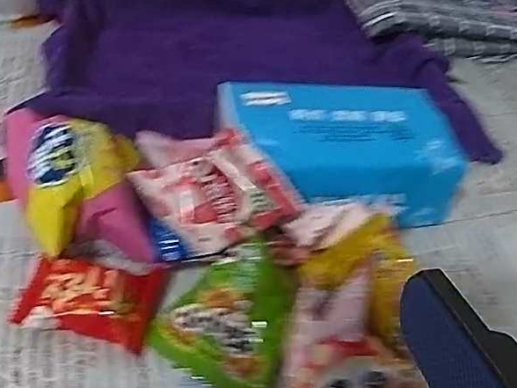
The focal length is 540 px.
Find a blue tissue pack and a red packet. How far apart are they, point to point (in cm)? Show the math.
Blue tissue pack: at (381, 145), depth ≈ 31.9 cm
Red packet: at (78, 296), depth ≈ 26.2 cm
Gap in the image plane ≈ 19.2 cm
Depth gap = 31.9 - 26.2 = 5.7 cm
Straight-line distance = √(gap in the image plane² + depth gap²) = √(19.2² + 5.7²) = 20.0 cm
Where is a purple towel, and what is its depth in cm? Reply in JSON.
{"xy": [136, 58], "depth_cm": 48.2}
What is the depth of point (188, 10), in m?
0.545
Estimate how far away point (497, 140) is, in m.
0.428
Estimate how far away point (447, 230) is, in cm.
34.2
